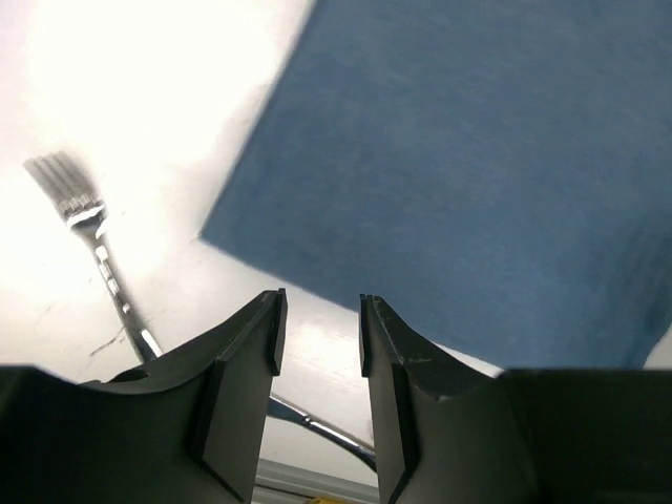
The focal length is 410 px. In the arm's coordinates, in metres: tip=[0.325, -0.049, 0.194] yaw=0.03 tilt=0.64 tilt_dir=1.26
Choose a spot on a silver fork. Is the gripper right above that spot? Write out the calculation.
Silver fork: pixel (57, 173)
Spot straight below the gripper: (272, 214)
Offset right in the picture ≈ -0.145 m
Offset up in the picture ≈ 0.032 m
Picture right, in the arm's axes = (cos(yaw), sin(yaw)) = (cos(0.03), sin(0.03)) = (1.000, 0.030)
Picture up, in the arm's axes = (-sin(yaw), cos(yaw)) = (-0.030, 1.000)
Move = offset right * picture right + offset up * picture up = -0.145 * (1.000, 0.030) + 0.032 * (-0.030, 1.000) = (-0.146, 0.028) m
New position = tip + move = (0.325, -0.049) + (-0.146, 0.028) = (0.179, -0.021) m
Length of the move = sqrt((-0.146)^2 + 0.028^2) = 0.149 m
Lined up (within 0.02 m)? 0.149 >= 0.02, so no
